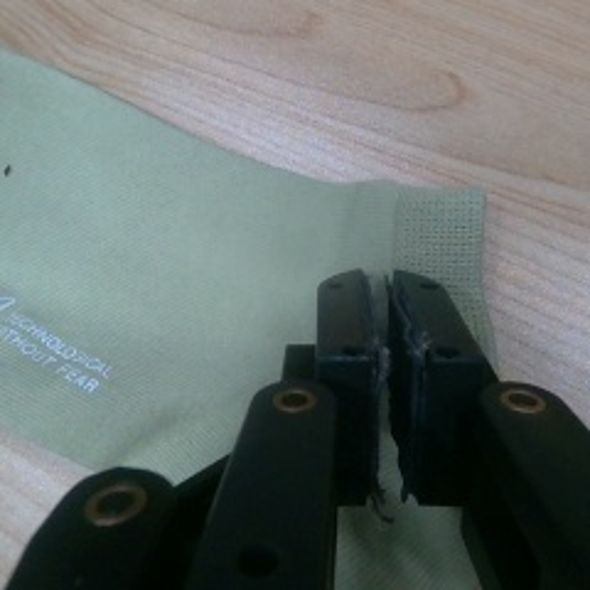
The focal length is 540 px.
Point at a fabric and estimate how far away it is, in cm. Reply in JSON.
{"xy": [77, 264], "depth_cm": 12.4}
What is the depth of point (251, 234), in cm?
12.3
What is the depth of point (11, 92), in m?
0.135
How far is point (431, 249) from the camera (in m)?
0.098
